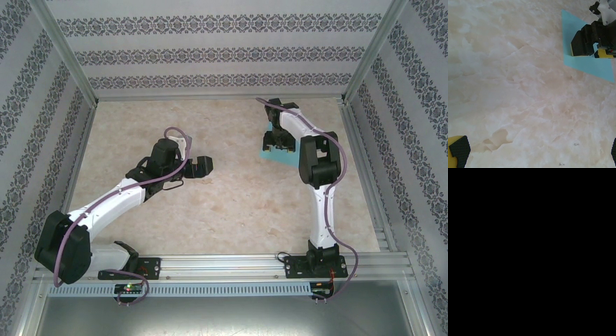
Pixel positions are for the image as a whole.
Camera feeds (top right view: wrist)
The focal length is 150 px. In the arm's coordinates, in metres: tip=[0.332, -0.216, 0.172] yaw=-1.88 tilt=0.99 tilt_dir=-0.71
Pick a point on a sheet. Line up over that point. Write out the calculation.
Sheet: pixel (586, 65)
Going straight down, the gripper lands at: (486, 150)
Offset right in the image: about 0.235 m
Offset up in the image: about 0.225 m
Image right, in the arm's axes = (cos(yaw), sin(yaw)) = (cos(-1.88), sin(-1.88)) = (-0.304, -0.953)
Image up, in the arm's axes = (-sin(yaw), cos(yaw)) = (0.953, -0.304)
Move = offset right * image right + offset up * image up = 0.235 * (-0.304, -0.953) + 0.225 * (0.953, -0.304) = (0.143, -0.292) m
Target = tip + move = (0.332, -0.216) + (0.143, -0.292) = (0.475, -0.508) m
Length of the move = sqrt(0.143^2 + (-0.292)^2) = 0.325 m
Lined up before the move (within 0.02 m)? 0.325 >= 0.02, so no
